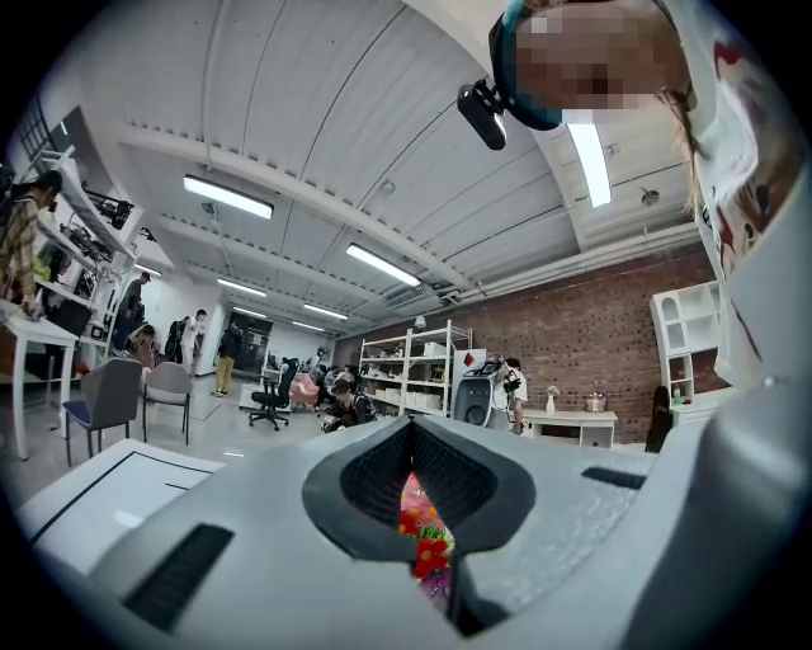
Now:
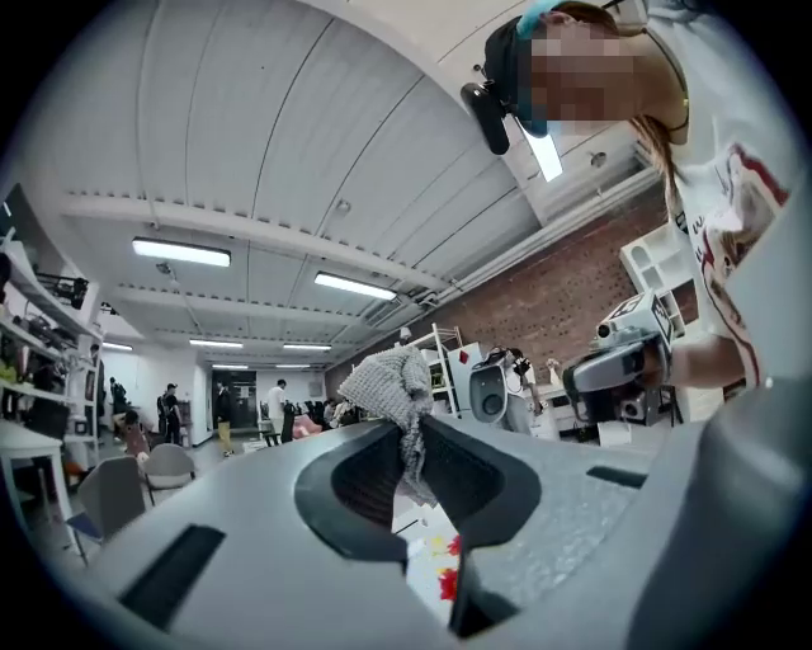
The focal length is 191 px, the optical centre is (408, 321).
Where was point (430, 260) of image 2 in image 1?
[461, 258]
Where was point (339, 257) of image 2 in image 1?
[374, 233]
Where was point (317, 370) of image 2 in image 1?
[330, 336]
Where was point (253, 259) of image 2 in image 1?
[293, 217]
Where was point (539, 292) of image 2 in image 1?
[561, 317]
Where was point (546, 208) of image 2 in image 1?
[588, 235]
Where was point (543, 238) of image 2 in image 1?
[578, 263]
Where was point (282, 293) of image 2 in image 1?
[314, 256]
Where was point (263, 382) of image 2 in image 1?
[276, 335]
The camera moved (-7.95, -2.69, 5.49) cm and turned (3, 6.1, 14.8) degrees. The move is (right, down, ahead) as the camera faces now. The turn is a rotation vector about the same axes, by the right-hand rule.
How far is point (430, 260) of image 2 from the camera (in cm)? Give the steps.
In image 1: (461, 258)
Lens distortion: small
With the camera's turn undone = (461, 258) rotated by (-3, -6.1, -14.8) degrees = (423, 261)
Parallax in x = 423 − 430 = -7 px, too small to triangulate
Depth by eye ≈ 296.9 cm
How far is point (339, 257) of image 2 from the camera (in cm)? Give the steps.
In image 1: (374, 233)
Lens distortion: small
With the camera's turn undone = (374, 233) rotated by (-3, -6.1, -14.8) degrees = (333, 256)
Parallax in x = 333 − 339 = -6 px, too small to triangulate
Depth by eye ≈ 222.8 cm
